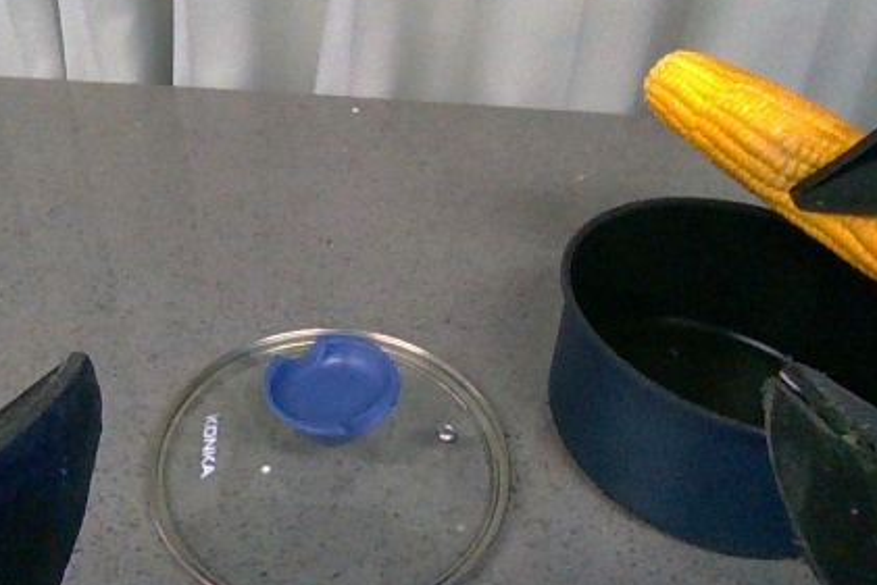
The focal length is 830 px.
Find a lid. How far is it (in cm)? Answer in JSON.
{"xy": [328, 504], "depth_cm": 37.1}
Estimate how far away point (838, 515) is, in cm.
8.6
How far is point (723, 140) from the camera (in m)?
0.400
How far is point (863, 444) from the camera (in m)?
0.082
